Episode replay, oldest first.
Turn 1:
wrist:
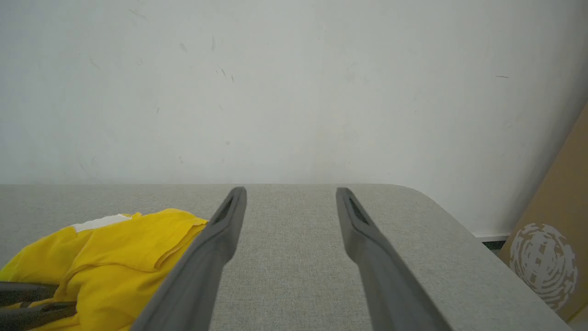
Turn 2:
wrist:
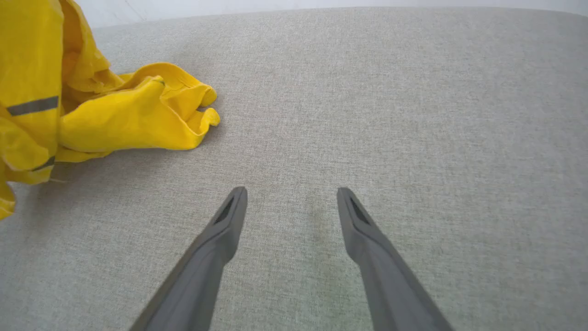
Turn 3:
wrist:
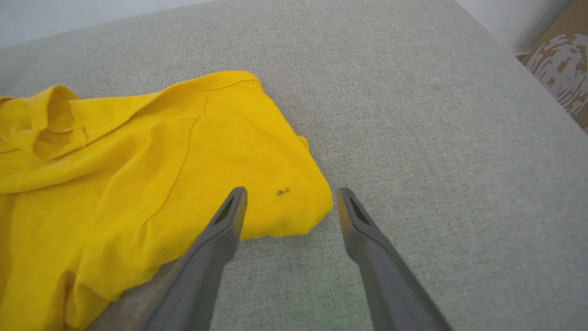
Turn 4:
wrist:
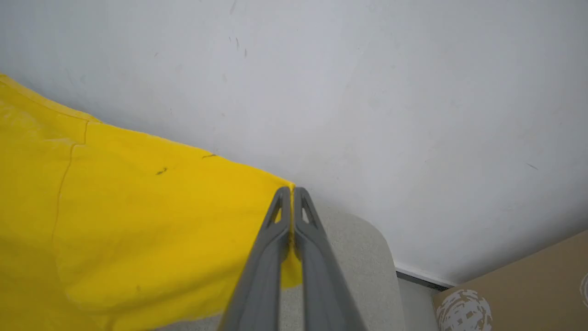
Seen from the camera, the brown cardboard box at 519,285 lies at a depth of 23.3 inches.
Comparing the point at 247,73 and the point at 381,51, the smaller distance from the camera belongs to the point at 381,51.
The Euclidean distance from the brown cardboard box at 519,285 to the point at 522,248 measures 4.6 inches.
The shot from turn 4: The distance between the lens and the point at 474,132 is 17.6 inches.
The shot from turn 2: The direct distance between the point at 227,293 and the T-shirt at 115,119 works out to 5.4 inches.
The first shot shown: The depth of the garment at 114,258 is 7.8 inches.
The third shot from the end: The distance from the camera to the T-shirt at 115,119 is 5.8 inches.
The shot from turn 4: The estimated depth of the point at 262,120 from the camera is 20.0 inches.
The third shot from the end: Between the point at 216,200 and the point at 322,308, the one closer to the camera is the point at 322,308.
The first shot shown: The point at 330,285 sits 9.7 inches from the camera.
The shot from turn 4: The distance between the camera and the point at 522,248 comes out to 25.2 inches.
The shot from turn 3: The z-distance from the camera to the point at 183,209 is 5.3 inches.
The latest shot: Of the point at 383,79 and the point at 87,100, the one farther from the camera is the point at 87,100.
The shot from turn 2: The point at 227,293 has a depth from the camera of 5.4 inches.
